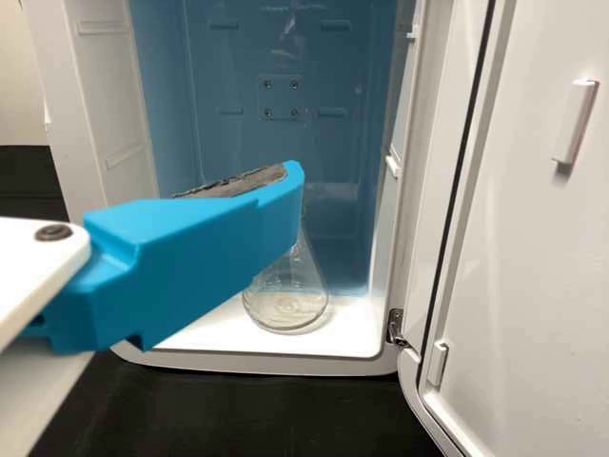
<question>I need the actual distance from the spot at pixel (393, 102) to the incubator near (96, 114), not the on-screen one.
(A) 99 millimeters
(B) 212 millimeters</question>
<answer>B</answer>
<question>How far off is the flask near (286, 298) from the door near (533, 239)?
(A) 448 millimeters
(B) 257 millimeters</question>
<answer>B</answer>
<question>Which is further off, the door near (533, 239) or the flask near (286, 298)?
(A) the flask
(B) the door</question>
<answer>A</answer>
